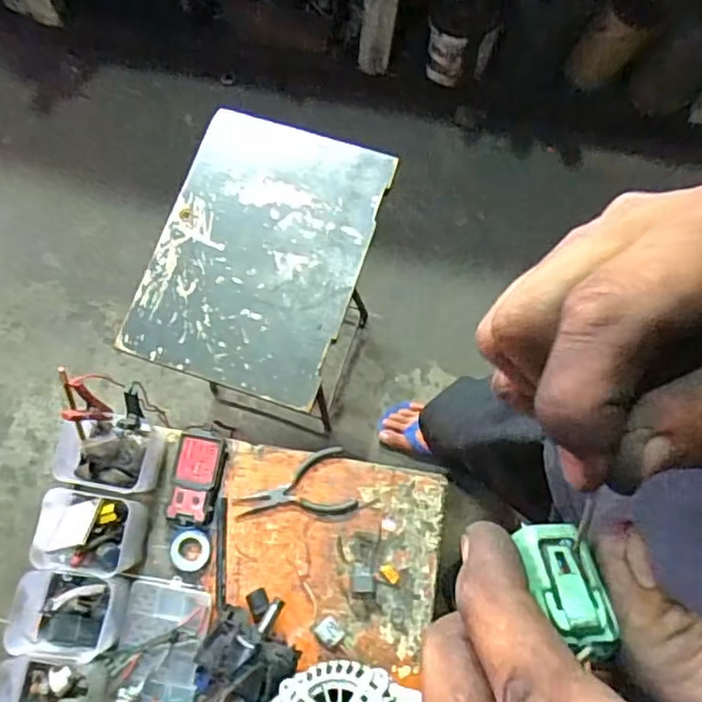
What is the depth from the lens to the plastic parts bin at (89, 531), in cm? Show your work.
Edge pixels: (36, 524), (146, 544)
Actual span parallel to the image plane ≈ 13.1 cm
Span in pixels = √((146 - 36)² + (544 - 524)²) = 112 px
Focal length ≈ 640 px
Distance = focal length × actual span / span in pixels = 640 × 13.1 / 112 = 74.9 cm
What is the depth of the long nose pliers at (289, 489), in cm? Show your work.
Edge pixels: (239, 517), (349, 454)
Actual span parallel to the image plane ≈ 15.9 cm
Span in pixels = √((349 - 239)² + (517 - 454)²) = 127 px
Distance = focal length × actual span / span in pixels = 640 × 15.9 / 127 = 80.1 cm
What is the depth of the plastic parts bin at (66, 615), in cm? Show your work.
Edge pixels: (8, 615), (124, 615)
Actual span parallel to the image plane ≈ 13.2 cm
Span in pixels = 124 - 8 = 116 px
Distance = focal length × actual span / span in pixels = 640 × 13.2 / 116 = 72.8 cm
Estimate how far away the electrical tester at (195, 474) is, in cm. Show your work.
Edge pixels: (204, 434), (188, 525)
Actual span parallel to the image plane ≈ 11.6 cm
Span in pixels = √((204 - 188)² + (525 - 434)²) = 92 px
Distance = focal length × actual span / span in pixels = 640 × 11.6 / 92 = 80.7 cm
